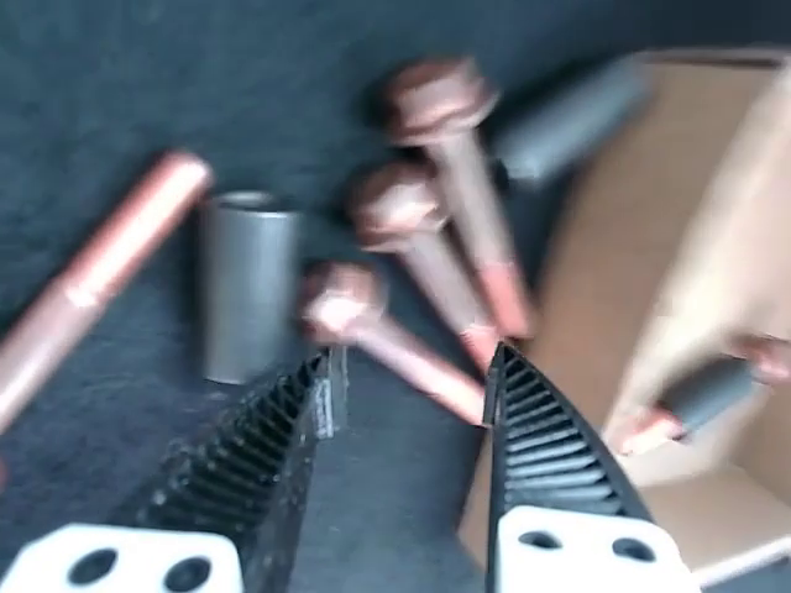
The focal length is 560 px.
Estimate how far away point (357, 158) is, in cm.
15.0
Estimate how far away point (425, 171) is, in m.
0.154
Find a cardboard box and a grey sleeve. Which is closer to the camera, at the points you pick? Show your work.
Cardboard box: at (618, 260), depth ≈ 16.7 cm
Grey sleeve: at (247, 284), depth ≈ 14.1 cm
Comparison: 14.1 < 16.7
Closer: grey sleeve
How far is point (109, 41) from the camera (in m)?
0.120
